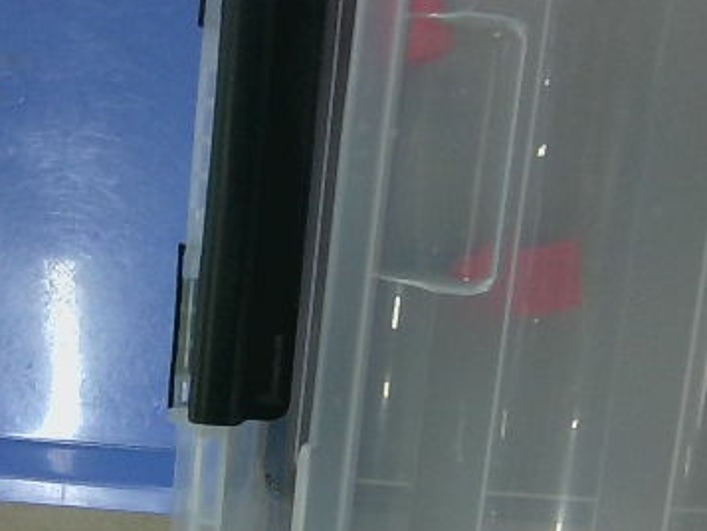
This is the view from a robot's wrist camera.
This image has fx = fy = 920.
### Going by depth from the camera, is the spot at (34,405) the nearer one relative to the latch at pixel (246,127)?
nope

